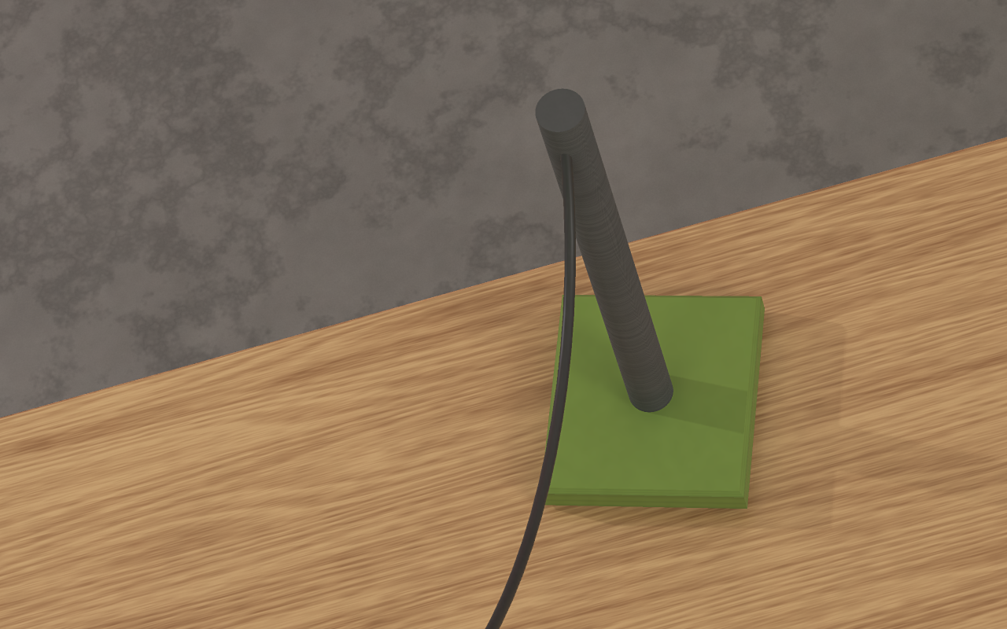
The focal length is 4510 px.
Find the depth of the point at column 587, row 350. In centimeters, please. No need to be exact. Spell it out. One hundred ninety centimetres
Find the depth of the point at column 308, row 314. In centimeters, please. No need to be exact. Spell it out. Two hundred eighty-six centimetres
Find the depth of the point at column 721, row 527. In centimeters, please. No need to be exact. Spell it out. One hundred eighty-seven centimetres
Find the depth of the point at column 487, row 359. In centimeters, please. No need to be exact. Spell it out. One hundred ninety-three centimetres
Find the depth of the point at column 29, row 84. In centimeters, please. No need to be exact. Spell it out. Two hundred ninety-eight centimetres
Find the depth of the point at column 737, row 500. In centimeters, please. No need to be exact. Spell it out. One hundred eighty-six centimetres
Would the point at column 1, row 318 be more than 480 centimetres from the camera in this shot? No
